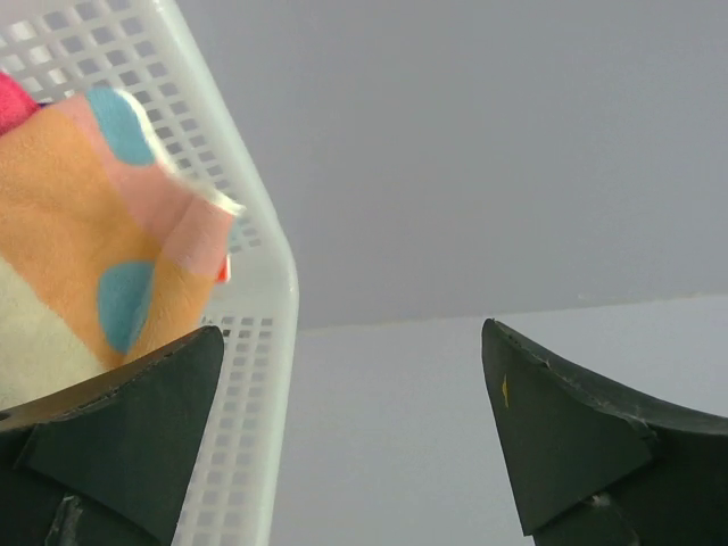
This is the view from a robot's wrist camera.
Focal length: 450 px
Give an estimate of the distance between the surface at 273,479 and the orange towel located at 80,217. Roughly is fine. -> Approximately 17 centimeters.
Estimate the real-world distance between the surface at 693,329 and the surface at 651,491. Roughly is fine. -> Approximately 39 centimeters.
Could you estimate how far the surface at 693,329 is from the camera? Roughly is fine. -> Approximately 37 centimeters.
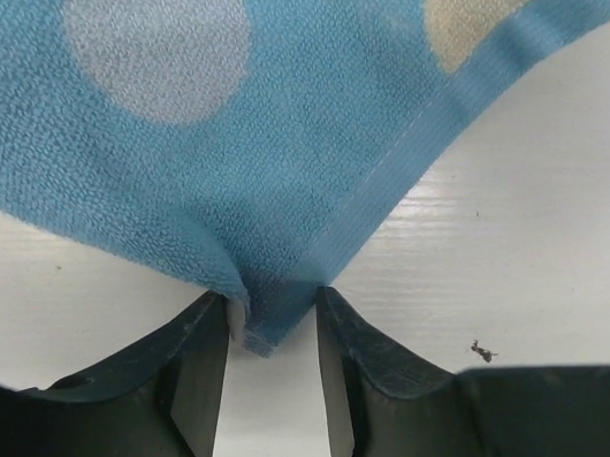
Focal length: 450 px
Give an estimate of the distance between the surface at 520,139 and the light-blue patterned towel located at 264,137. Roughly is fine. -> Approximately 8 centimeters.
Estimate the real-world distance between the surface at 166,92 and the surface at 518,20. Roughly is fine. -> Approximately 10 centimeters.
Could you estimate how far the light-blue patterned towel located at 264,137 is from the camera? Roughly is fine. -> Approximately 13 centimeters.
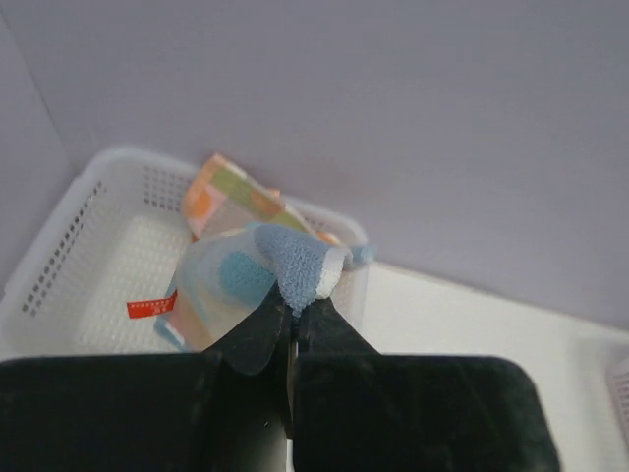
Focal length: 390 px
Give an estimate of the distance between the surface at 51,47 and the surface at 31,246. Roughly is fine. -> Approximately 20 centimeters.
Estimate the real-world distance between the surface at 150,96 and the surface at 388,146. Roughly is fine. -> Approximately 25 centimeters.
Could you estimate how far the surface at 454,233 is from the camera? Roughly is fine. -> Approximately 52 centimeters.
